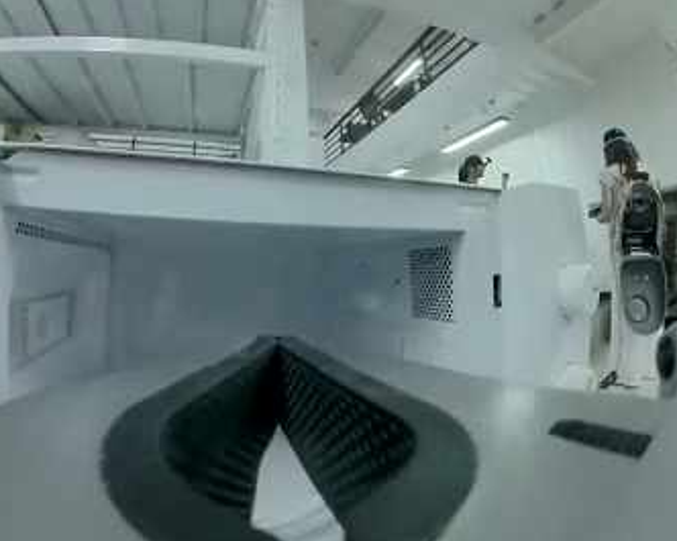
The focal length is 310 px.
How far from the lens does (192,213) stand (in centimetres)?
13.2

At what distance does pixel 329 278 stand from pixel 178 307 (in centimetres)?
20.0

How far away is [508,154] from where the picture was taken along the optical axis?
390.5 centimetres

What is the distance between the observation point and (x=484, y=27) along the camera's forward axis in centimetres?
195.4

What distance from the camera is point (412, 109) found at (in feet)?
12.387

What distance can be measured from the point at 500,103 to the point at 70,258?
4.633 m

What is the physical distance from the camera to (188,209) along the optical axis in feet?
0.429

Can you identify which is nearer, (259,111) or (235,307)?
(235,307)

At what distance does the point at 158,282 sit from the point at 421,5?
7.910 ft

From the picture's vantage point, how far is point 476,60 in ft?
8.974

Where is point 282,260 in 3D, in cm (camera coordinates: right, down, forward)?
(-7.6, -1.3, 42.3)

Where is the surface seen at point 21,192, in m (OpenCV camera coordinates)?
(-0.145, -0.027, 0.094)

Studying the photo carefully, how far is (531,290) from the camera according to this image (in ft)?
0.713

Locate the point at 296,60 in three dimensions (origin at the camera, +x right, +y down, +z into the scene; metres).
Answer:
(-0.159, -0.943, 1.176)

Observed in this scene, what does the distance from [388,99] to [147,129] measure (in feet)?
14.236

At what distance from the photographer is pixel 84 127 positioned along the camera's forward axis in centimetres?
94.3

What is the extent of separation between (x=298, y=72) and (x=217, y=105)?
18.30 inches

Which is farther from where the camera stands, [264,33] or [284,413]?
[264,33]

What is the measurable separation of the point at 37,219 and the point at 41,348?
145 millimetres

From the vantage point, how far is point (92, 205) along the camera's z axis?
11.0cm

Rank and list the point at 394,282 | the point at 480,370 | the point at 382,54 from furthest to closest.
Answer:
1. the point at 382,54
2. the point at 394,282
3. the point at 480,370

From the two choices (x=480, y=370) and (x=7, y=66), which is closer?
(x=480, y=370)

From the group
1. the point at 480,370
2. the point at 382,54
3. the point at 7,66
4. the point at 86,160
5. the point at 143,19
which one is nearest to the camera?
the point at 86,160
